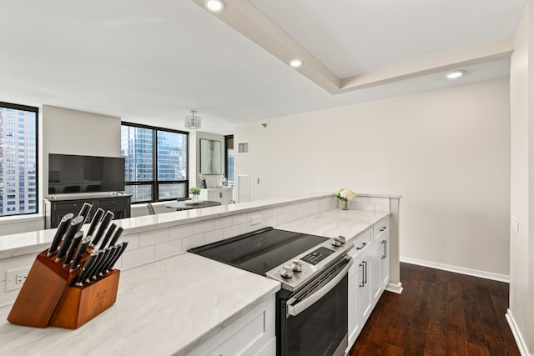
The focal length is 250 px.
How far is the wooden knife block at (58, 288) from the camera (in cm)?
75.2
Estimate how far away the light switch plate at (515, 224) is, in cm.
210.4
